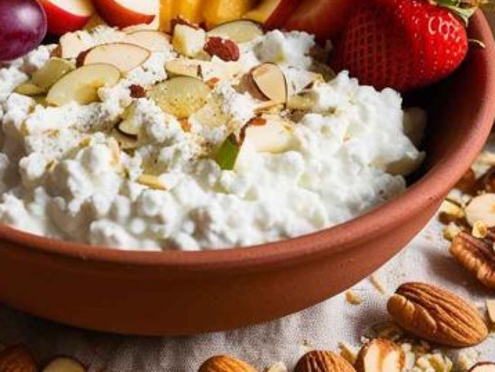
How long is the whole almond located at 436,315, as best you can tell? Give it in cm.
2.6 cm
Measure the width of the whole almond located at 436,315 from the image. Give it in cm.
1.3 cm
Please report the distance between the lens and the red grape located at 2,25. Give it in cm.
43.8 cm
